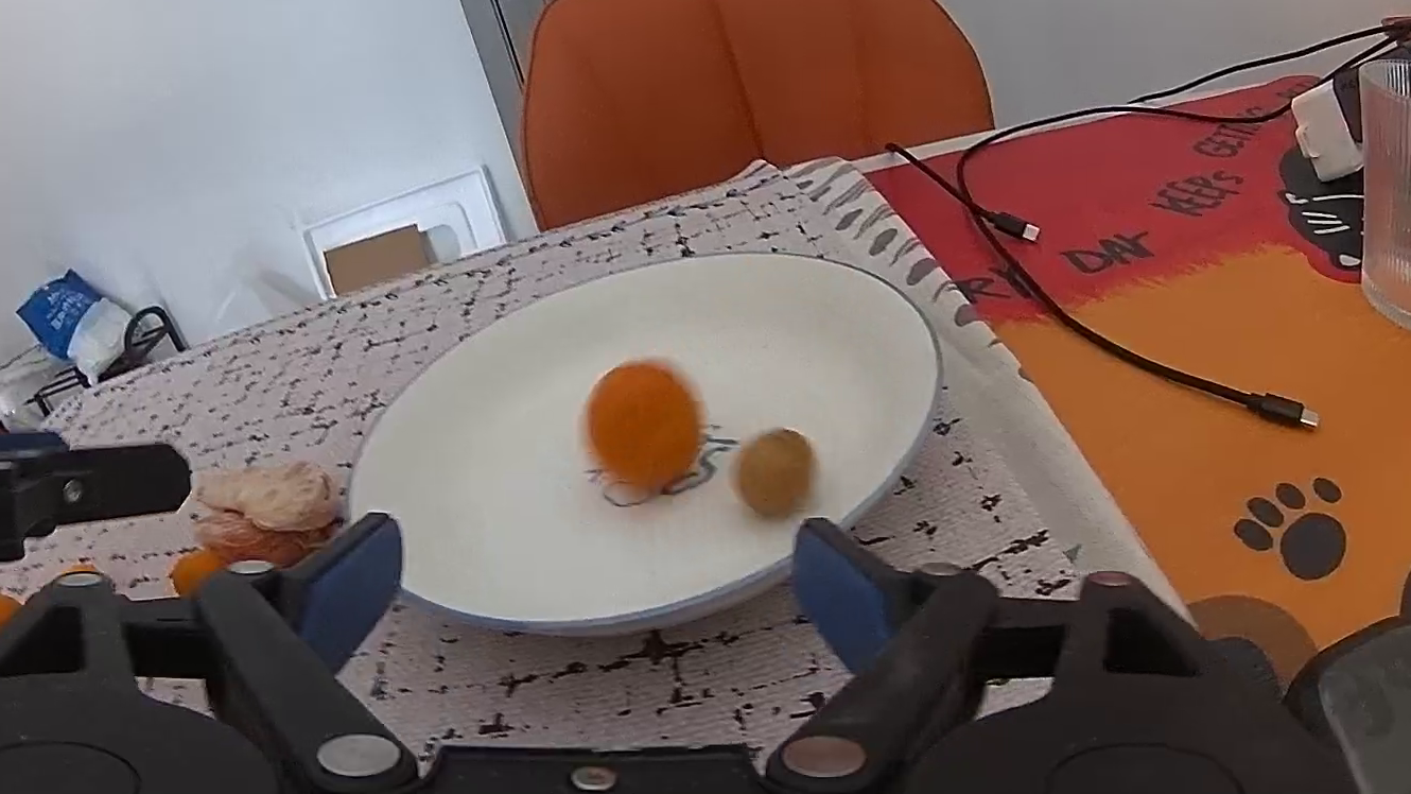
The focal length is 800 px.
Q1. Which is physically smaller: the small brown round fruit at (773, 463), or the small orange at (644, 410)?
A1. The small brown round fruit

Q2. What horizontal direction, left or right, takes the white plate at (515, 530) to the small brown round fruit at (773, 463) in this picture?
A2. Right

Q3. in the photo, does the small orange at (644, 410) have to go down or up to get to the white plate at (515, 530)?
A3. Down

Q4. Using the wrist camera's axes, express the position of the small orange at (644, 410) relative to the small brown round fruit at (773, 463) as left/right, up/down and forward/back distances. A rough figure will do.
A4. 4 centimetres to the left, 1 centimetre up, 3 centimetres forward

